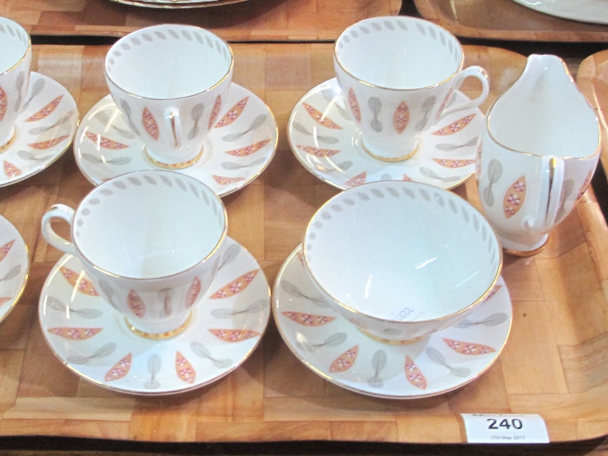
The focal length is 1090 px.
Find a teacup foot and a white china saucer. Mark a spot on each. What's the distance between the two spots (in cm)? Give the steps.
Teacup foot: at (159, 334), depth ≈ 67.4 cm
White china saucer: at (381, 357), depth ≈ 65.5 cm
Gap in the image plane ≈ 13.5 cm
Depth gap = 67.4 - 65.5 = 1.9 cm
Straight-line distance = √(gap in the image plane² + depth gap²) = √(13.5² + 1.9²) = 13.6 cm
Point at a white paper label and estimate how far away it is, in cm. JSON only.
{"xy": [505, 428], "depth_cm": 63.6}
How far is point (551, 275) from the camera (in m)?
0.719
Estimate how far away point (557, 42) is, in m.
0.889
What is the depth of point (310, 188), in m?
0.787
